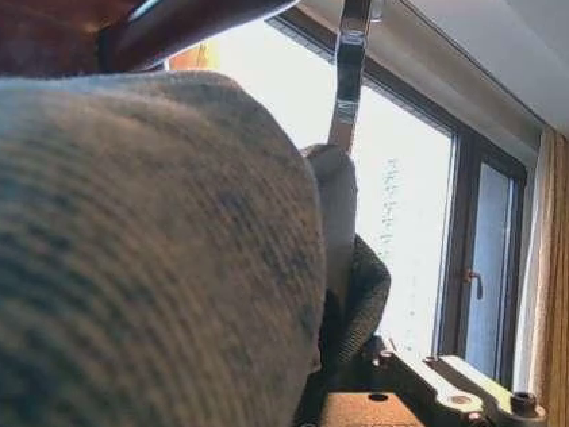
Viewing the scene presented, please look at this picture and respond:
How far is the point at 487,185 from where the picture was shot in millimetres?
2628

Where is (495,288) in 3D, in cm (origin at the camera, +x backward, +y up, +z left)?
(-259.8, -37.7, -106.1)

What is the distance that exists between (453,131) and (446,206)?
347mm

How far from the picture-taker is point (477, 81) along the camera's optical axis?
227.1 centimetres

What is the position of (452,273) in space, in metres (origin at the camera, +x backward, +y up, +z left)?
(-2.318, -0.268, -0.750)

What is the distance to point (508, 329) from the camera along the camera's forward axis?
8.542 ft

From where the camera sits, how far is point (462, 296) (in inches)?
92.09

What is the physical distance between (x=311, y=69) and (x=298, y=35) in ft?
0.404

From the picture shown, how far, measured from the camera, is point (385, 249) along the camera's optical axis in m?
2.117

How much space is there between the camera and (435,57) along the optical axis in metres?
2.083

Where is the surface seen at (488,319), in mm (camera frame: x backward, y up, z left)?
(-2541, -521, -1005)

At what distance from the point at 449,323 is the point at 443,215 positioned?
0.485 m

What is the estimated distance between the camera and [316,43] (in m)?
1.877

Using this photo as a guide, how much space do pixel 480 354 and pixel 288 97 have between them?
5.097ft

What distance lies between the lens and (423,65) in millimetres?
2052

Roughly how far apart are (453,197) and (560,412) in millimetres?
1020

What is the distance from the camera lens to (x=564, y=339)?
7.390 feet

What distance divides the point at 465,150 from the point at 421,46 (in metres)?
0.659
